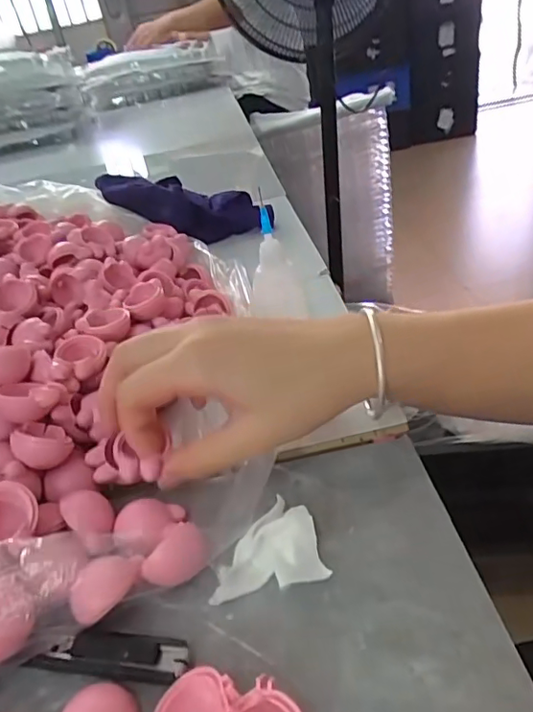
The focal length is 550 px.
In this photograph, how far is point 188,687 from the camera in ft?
0.642

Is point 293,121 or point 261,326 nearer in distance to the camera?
point 261,326

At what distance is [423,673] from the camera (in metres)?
0.197

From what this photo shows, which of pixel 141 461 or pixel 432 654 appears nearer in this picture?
pixel 432 654

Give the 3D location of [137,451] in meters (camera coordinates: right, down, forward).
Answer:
(-0.063, 0.046, 0.267)

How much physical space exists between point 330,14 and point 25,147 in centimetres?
73.5

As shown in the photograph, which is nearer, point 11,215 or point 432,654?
point 432,654

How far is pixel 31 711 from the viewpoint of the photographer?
21.0 cm

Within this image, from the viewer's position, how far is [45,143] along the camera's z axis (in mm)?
1193

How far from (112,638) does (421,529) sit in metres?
0.136

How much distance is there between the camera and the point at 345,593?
0.225 meters

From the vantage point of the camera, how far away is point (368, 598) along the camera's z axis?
22.3 centimetres

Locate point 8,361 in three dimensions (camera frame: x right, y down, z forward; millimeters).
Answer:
(-137, 3, 291)

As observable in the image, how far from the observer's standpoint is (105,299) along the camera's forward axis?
38.0cm

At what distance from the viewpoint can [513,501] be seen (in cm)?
87.9

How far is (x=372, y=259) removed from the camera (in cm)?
182.1

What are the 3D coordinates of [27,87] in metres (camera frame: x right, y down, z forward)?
(-0.487, -0.545, 1.116)

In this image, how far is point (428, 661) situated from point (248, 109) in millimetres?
1690

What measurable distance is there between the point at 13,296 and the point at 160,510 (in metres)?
0.191

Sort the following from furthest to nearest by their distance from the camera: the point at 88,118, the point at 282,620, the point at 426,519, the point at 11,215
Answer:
1. the point at 88,118
2. the point at 11,215
3. the point at 426,519
4. the point at 282,620

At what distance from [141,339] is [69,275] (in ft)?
0.499

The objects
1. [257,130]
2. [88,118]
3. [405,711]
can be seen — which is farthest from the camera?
[257,130]

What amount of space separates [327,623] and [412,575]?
41 millimetres
